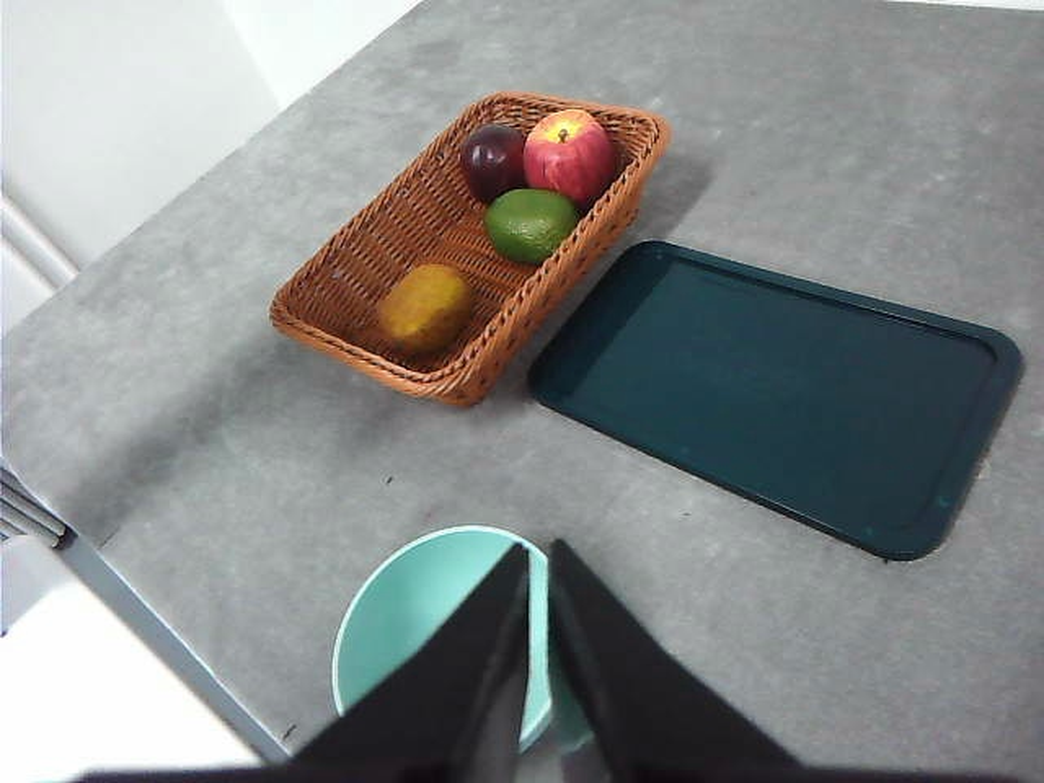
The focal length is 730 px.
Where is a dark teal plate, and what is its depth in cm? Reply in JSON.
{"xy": [842, 408], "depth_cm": 43.1}
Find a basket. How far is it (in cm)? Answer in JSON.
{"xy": [426, 219], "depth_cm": 60.3}
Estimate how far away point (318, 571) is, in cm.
46.0
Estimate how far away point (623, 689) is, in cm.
7.8
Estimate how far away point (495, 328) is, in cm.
46.4
